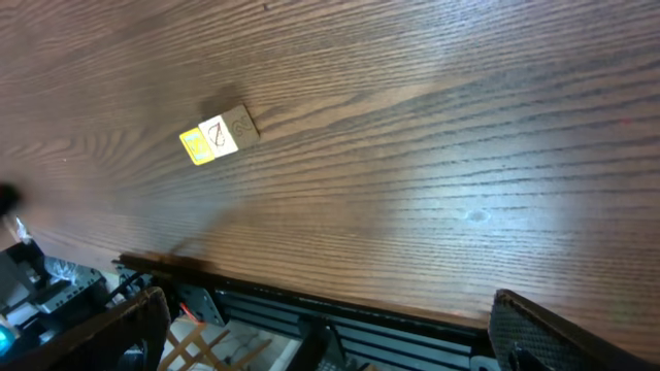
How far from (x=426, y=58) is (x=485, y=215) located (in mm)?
110

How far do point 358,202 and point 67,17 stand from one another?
0.345 m

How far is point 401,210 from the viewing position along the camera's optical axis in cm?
25.3

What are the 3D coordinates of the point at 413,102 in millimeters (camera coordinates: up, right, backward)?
(51, 54, -210)

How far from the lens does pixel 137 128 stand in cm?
36.8

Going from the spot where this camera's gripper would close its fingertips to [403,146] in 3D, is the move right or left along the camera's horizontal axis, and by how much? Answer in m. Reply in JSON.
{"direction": "right", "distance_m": 0.052}

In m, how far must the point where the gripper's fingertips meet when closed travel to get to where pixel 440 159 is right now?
0.154

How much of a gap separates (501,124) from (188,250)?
0.404 m

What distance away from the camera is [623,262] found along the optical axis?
0.196 metres

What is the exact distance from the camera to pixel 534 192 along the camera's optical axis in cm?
20.1

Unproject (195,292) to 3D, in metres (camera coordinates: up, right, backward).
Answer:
(-0.141, -0.171, -0.434)

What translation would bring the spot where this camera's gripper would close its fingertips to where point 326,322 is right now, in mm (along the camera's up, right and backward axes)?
(-105, 0, -244)

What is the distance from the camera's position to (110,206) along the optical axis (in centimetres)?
49.6

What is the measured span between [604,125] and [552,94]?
30 mm

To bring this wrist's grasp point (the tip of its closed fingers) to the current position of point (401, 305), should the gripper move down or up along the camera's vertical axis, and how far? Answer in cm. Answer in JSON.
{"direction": "down", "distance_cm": 7.5}

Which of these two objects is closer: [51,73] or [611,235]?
[611,235]

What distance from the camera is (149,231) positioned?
18.69 inches

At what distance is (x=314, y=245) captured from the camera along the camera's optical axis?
1.049 ft

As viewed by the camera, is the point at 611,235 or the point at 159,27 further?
the point at 159,27

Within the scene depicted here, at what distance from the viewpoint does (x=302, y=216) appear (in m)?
0.309

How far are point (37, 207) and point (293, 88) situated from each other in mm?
705

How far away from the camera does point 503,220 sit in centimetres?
21.9

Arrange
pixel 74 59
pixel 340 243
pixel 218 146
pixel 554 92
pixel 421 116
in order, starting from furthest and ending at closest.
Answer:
pixel 74 59 > pixel 340 243 > pixel 218 146 > pixel 421 116 > pixel 554 92

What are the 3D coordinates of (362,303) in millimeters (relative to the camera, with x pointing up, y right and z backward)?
(-117, 35, -327)

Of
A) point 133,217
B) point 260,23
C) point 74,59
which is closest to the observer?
point 260,23

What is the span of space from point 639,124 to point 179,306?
520 millimetres
